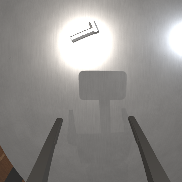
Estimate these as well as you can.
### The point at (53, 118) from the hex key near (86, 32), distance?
Just about 147 millimeters.

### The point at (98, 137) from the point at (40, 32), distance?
roughly 203 millimeters

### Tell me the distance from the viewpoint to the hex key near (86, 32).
Looks like 135 millimeters.

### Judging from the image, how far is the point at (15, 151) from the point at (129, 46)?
That's roughly 350 millimeters.

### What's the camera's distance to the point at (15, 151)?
Close to 212 millimeters.

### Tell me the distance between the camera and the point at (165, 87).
Estimated at 162 millimeters.

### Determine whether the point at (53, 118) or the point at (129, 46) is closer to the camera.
Going with the point at (129, 46).

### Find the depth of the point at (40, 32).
About 142 millimeters from the camera.

